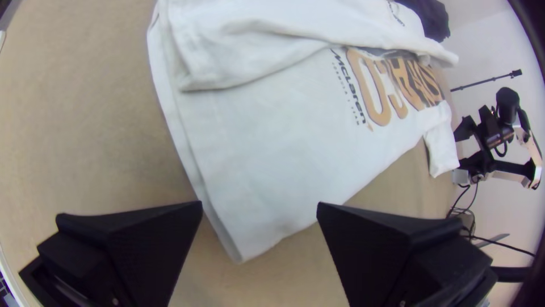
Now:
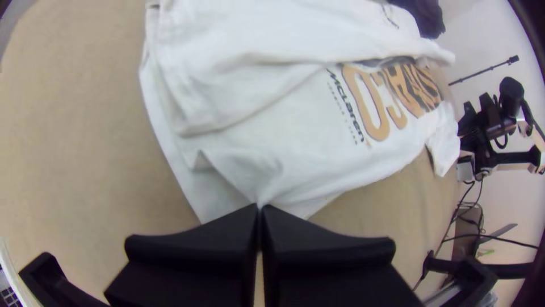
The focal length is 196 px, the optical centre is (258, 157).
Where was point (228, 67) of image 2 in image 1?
[237, 33]
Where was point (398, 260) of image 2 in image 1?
hidden
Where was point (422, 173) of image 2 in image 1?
[419, 167]
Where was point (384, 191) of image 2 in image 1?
[382, 177]
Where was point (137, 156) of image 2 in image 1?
[135, 112]
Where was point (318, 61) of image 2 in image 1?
[324, 39]
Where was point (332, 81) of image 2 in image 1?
[337, 61]
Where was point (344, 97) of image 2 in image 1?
[347, 78]
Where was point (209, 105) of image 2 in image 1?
[215, 66]
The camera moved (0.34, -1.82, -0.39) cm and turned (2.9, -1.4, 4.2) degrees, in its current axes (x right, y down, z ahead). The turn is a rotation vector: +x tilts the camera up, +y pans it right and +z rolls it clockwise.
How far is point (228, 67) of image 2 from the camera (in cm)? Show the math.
In image 1: (237, 33)
Lens distortion: too large to triangulate
Depth ≈ 13.6 cm
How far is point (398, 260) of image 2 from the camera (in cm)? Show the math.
In image 1: hidden, so can't triangulate
Depth ≈ 20.4 cm
